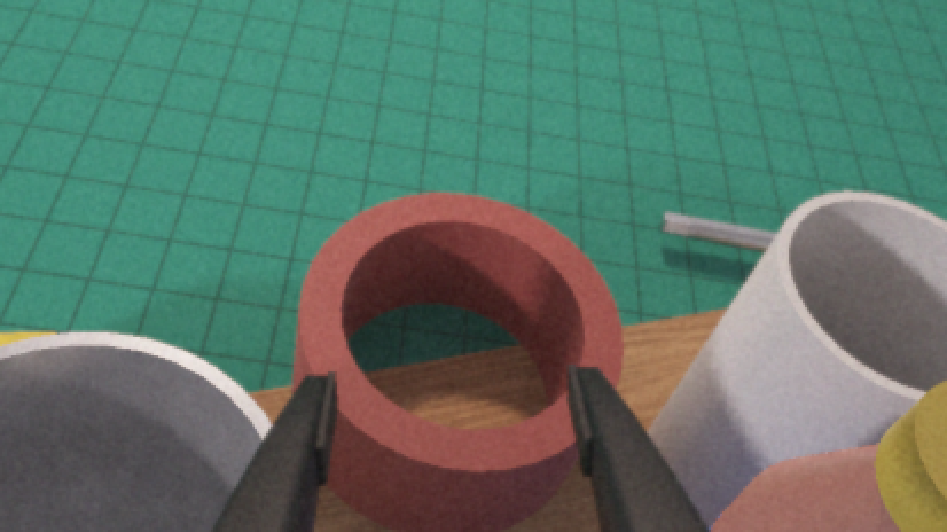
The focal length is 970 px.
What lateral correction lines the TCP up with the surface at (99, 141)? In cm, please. left: 14 cm
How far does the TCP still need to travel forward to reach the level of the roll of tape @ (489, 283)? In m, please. 0.20 m
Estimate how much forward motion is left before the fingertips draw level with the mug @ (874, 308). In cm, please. 15 cm
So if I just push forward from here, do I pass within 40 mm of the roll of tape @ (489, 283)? no
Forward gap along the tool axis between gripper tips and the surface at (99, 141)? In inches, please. 10 in
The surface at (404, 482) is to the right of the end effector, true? no
